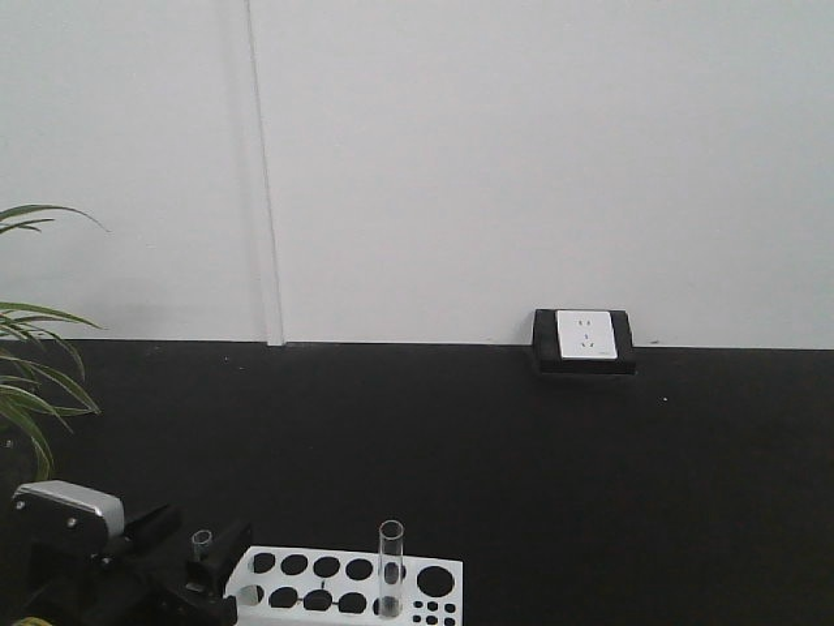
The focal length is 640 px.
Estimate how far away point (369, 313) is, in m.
1.072
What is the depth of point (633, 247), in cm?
100.7
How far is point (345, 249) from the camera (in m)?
1.022
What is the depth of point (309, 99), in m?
0.927
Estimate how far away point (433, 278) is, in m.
1.041
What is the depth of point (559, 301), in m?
1.041
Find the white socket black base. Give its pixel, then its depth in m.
(594, 342), 0.996 m
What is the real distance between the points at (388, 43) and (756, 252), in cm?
64.6
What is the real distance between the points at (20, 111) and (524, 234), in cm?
77.1
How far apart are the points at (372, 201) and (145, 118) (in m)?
0.355
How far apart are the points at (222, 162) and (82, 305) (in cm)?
36.5
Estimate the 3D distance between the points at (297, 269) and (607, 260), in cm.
49.5
